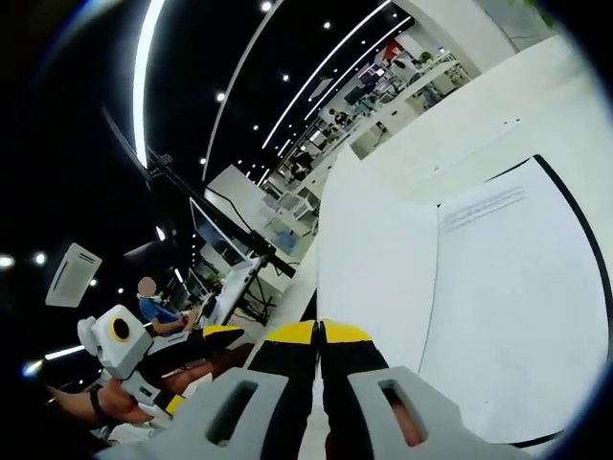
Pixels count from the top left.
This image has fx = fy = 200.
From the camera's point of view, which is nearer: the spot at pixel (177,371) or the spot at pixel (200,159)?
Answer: spot at pixel (177,371)
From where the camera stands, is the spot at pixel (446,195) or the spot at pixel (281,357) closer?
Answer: spot at pixel (281,357)
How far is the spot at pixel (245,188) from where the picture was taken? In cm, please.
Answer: 460
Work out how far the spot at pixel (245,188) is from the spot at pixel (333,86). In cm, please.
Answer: 402
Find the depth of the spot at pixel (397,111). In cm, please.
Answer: 174
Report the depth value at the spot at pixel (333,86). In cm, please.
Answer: 490
